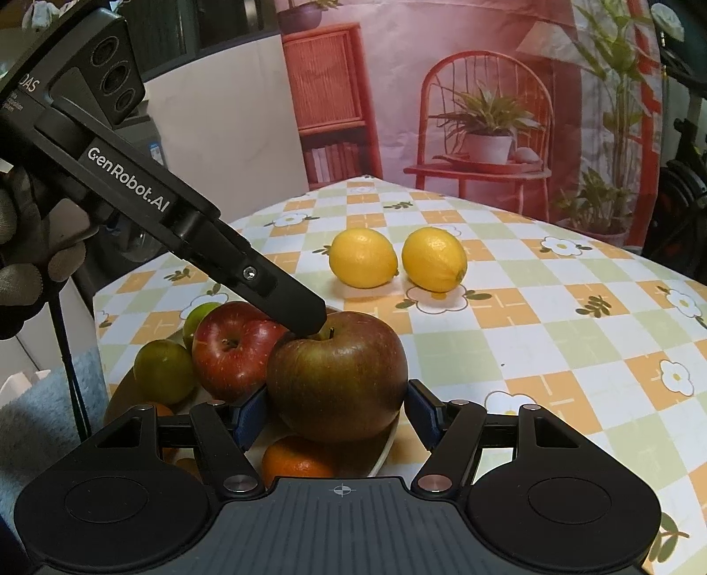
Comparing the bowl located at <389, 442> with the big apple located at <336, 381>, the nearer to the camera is the big apple.
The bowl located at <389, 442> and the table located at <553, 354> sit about 5.8 in from each other.
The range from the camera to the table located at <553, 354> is 8.1 in.
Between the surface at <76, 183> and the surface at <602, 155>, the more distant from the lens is the surface at <602, 155>.
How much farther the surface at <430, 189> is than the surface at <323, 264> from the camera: 20.1 in.
